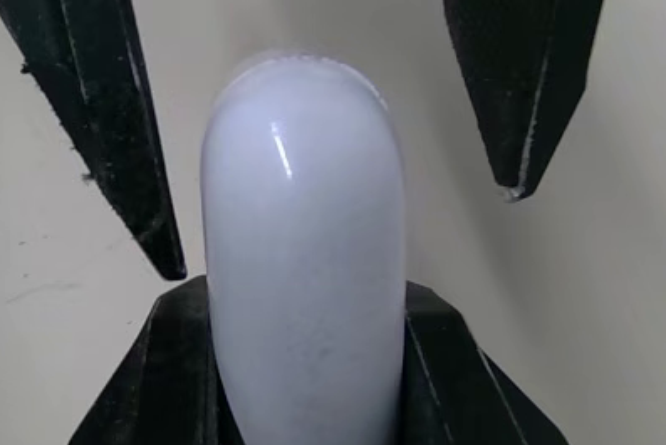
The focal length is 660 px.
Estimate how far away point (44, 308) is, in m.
0.20
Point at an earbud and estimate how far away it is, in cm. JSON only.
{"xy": [302, 178], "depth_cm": 6.1}
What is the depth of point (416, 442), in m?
0.07
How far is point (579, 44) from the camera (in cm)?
8.3
